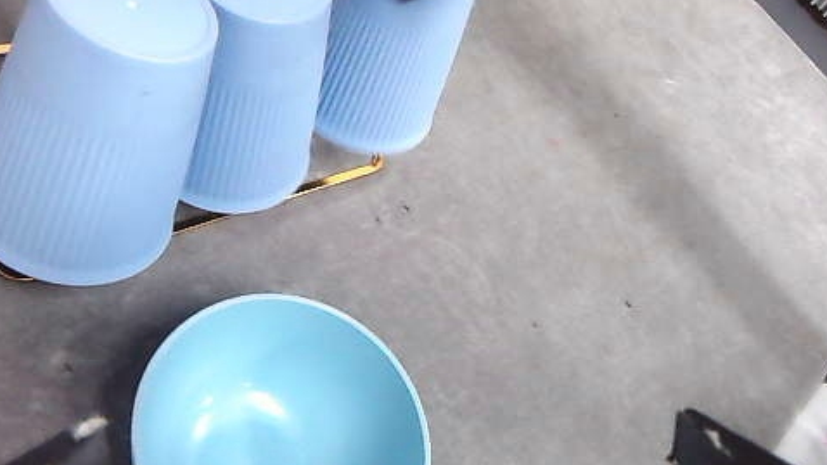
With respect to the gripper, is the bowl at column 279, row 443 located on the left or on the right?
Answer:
Left.
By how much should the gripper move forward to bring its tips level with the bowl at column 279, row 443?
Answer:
19 cm.
